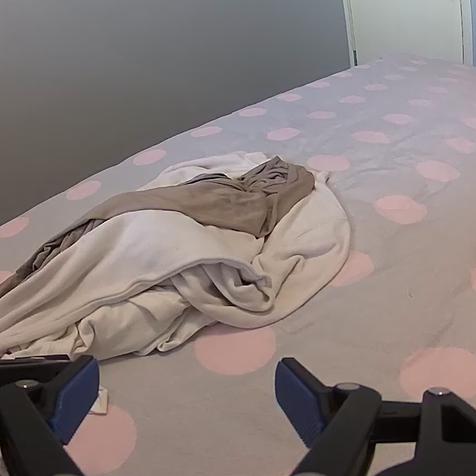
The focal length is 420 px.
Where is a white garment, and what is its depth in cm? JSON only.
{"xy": [147, 278], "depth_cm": 38.7}
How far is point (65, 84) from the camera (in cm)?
144.9
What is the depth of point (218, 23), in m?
1.724
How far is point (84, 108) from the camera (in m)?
1.534
